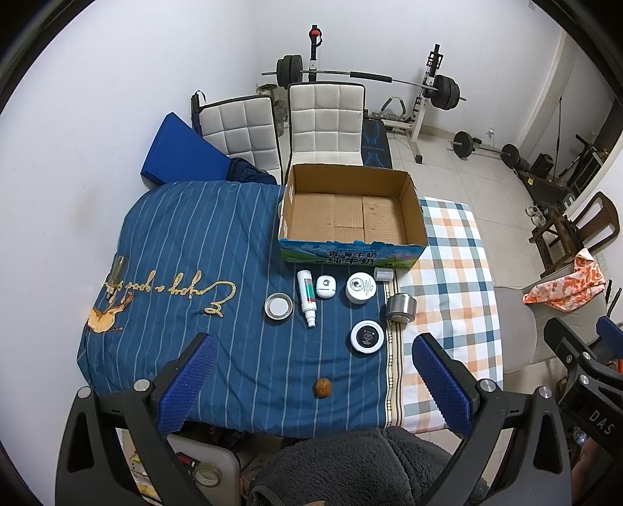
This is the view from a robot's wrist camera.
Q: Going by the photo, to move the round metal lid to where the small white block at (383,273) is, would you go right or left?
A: right
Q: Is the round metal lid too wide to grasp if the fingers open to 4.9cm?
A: Yes
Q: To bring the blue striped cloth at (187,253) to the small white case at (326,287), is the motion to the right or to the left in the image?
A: right
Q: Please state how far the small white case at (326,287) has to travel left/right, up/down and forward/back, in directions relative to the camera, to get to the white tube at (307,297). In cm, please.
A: left 4.3, down 1.9, back 2.1
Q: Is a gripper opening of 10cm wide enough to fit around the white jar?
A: Yes
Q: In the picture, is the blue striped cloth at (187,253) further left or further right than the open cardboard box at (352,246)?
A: left
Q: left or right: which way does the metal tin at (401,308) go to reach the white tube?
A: left
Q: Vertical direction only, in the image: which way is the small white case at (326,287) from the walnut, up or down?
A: up
